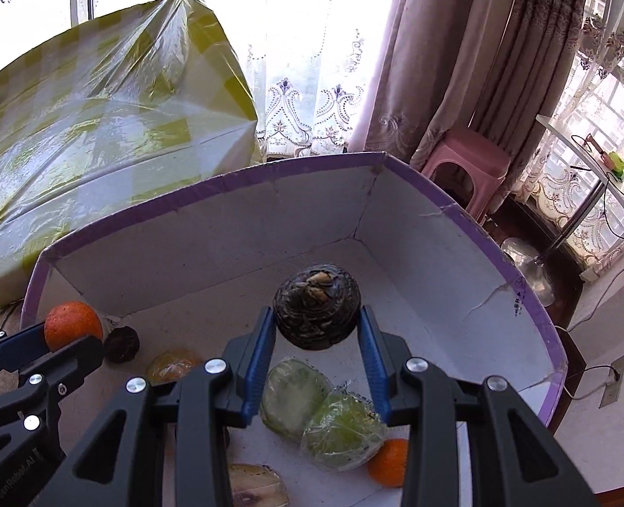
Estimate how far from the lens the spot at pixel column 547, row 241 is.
1112 millimeters.

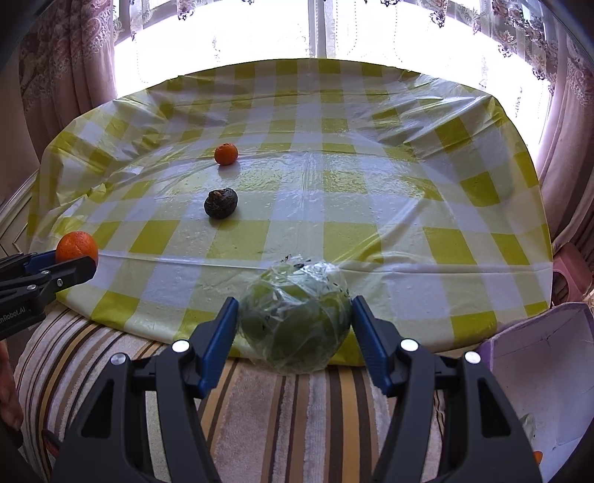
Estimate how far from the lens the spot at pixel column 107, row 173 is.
381 millimeters.

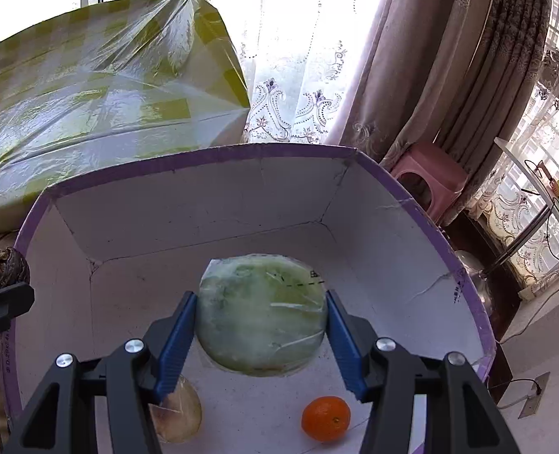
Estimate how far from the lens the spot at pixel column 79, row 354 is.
142 millimeters.

